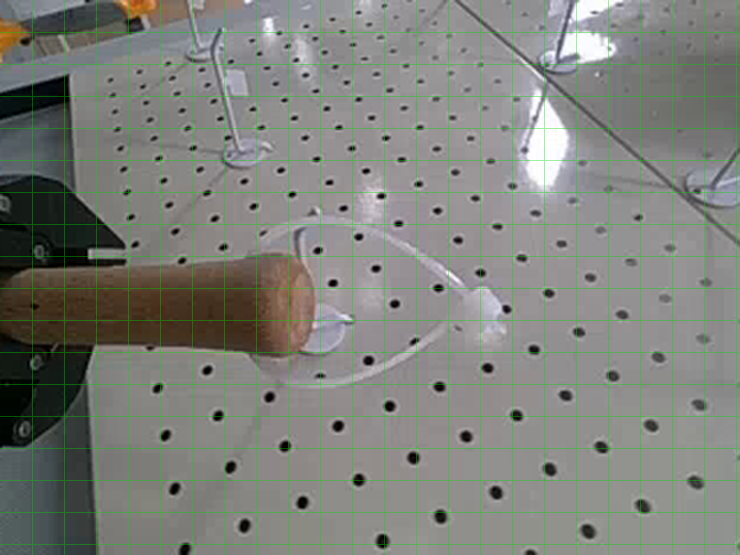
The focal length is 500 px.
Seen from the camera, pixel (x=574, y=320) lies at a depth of 0.295 m.
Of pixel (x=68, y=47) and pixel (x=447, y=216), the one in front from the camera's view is pixel (x=447, y=216).
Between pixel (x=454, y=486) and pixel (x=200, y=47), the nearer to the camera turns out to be pixel (x=454, y=486).
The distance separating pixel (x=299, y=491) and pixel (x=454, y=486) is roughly 0.074 m.
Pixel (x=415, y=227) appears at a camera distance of 0.340 m.
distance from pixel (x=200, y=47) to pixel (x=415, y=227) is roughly 0.316 m
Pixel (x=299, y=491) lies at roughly 0.240 m from the camera.
